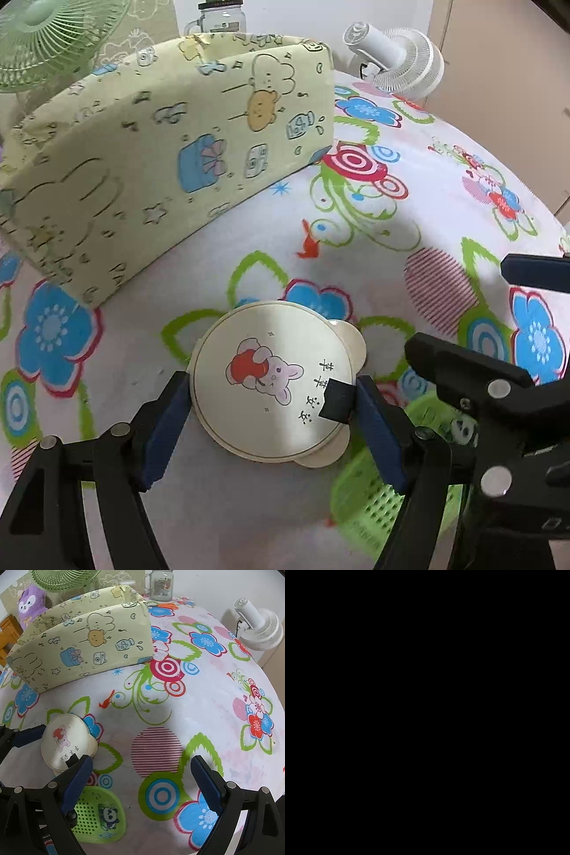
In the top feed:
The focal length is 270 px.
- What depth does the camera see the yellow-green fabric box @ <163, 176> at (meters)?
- 0.11 m.
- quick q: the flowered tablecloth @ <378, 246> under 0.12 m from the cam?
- no
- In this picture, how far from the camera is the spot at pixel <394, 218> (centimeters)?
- Its depth is about 17 cm.
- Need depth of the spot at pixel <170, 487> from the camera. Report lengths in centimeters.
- About 9 cm.
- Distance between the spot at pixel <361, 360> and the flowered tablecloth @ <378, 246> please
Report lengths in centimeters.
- Straight line: 8 cm.
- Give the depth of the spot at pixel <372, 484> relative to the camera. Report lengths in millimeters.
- The camera is 92 mm from the spot at pixel <372, 484>.
